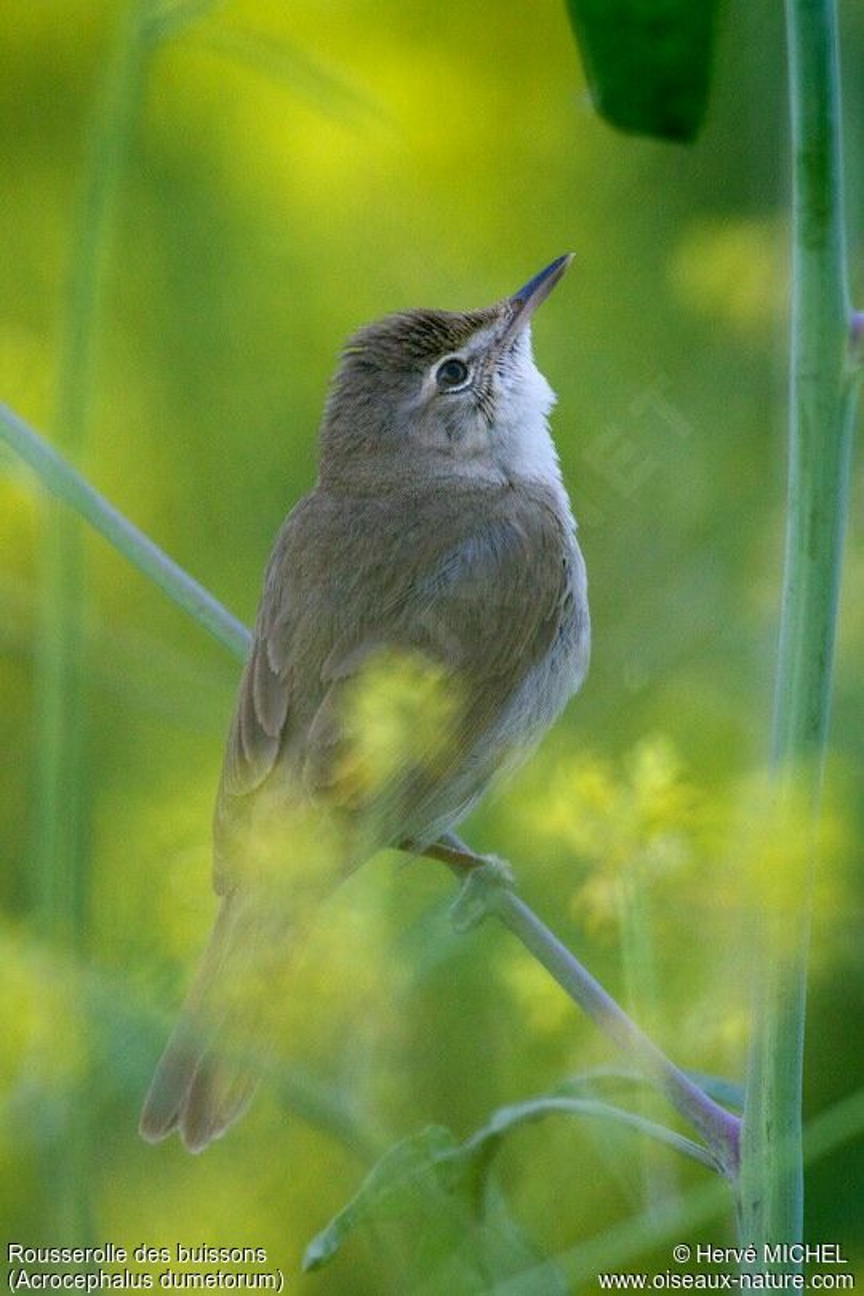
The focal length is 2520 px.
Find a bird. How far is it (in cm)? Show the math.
Position in the image: (396, 618)
Edge pixels: (191, 1149), (568, 253)
Apparent size = √((568 − 191)² + (1149 − 253)²) = 972 px
Actual size ≈ 13.7 cm
Depth = focal length × actual size ÷ apparent size = 2520 × 13.7 ÷ 972 = 35.5 cm
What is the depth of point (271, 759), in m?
0.344
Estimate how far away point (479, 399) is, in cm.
39.7
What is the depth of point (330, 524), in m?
0.374
